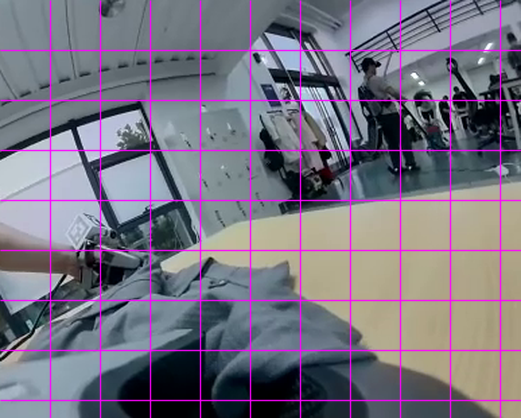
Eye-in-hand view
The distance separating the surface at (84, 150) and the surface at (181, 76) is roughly 1.7 m.
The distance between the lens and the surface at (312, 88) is 5.0 m.
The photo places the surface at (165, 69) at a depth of 2.3 m.
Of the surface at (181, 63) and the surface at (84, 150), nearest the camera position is the surface at (84, 150).
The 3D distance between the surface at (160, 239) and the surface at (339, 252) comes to 2.5 m.
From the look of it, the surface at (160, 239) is 2.4 m from the camera.
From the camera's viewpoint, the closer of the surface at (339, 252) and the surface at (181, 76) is the surface at (339, 252).
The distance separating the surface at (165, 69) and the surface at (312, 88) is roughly 3.9 m.
